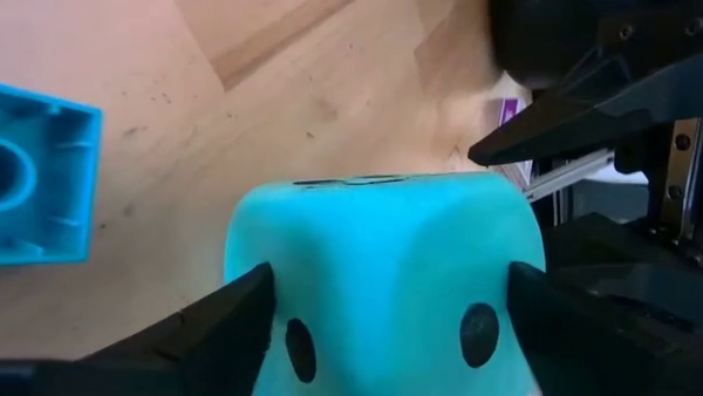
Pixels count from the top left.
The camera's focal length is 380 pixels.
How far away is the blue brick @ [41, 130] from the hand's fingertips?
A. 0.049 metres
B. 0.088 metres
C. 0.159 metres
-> B. 0.088 metres
